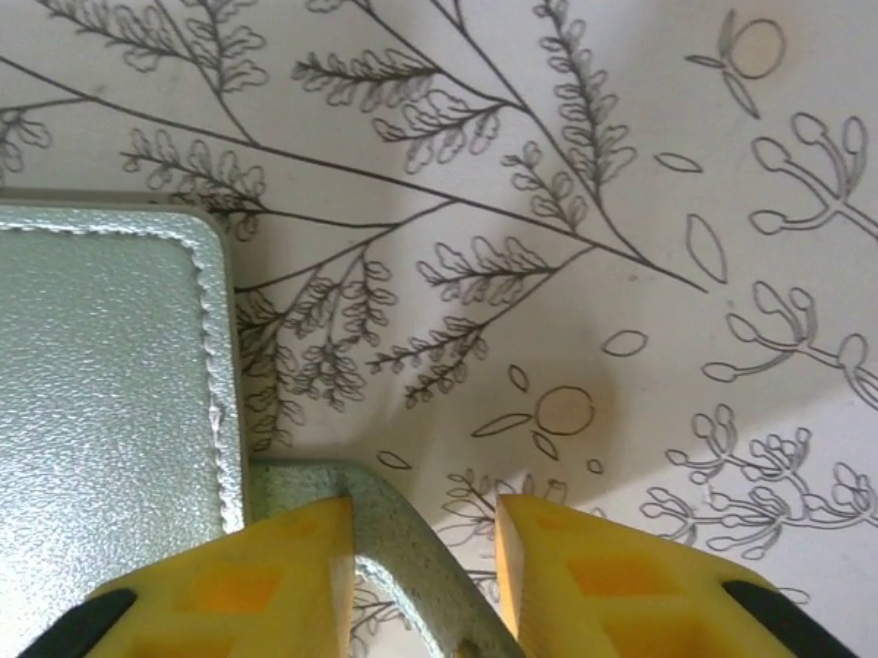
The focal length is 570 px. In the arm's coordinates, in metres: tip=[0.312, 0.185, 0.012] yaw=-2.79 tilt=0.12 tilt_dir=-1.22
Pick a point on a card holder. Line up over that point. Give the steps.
Card holder: at (97, 452)
Spot straight below the gripper: (428, 524)
Gap right in the image ≈ -0.050 m
Gap up in the image ≈ 0.016 m
Image right, in the arm's axes = (cos(yaw), sin(yaw)) = (cos(-2.79), sin(-2.79)) = (-0.939, -0.344)
Image up, in the arm's axes = (-sin(yaw), cos(yaw)) = (0.344, -0.939)
Move = gap right × image right + gap up × image up = -0.050 × (-0.939, -0.344) + 0.016 × (0.344, -0.939) = (0.052, 0.002) m
Goal = tip + move = (0.312, 0.185) + (0.052, 0.002) = (0.364, 0.187) m
Length of the move = √(0.052² + 0.002²) = 0.052 m
Already lined up (within 0.02 m)? 0.052 ≥ 0.02, so no
